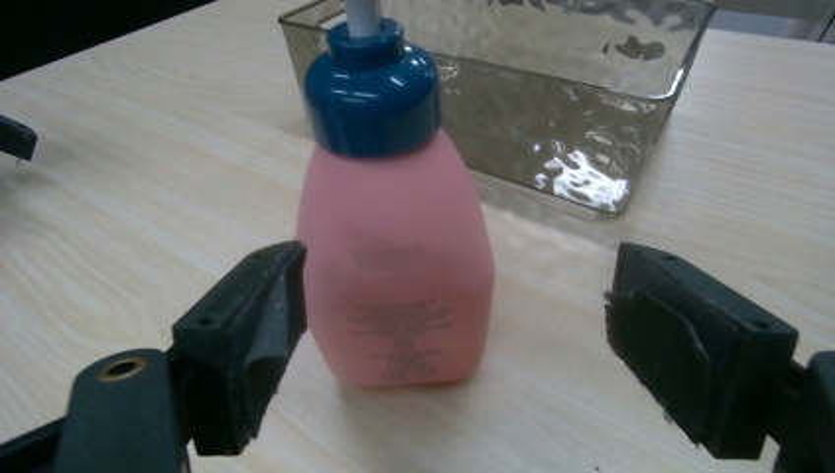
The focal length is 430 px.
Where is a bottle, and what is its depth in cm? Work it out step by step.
Pixel: (392, 231)
Endpoints: (300, 203), (472, 182)
Span in pixels = √((472 − 300)² + (203 − 182)²) = 173 px
True span ≈ 5.4 cm
Distance = focal length × true span ÷ span in pixels = 430 × 5.4 ÷ 173 = 13.4 cm
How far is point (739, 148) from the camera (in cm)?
29.5
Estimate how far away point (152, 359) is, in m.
0.06
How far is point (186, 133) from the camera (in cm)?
35.2
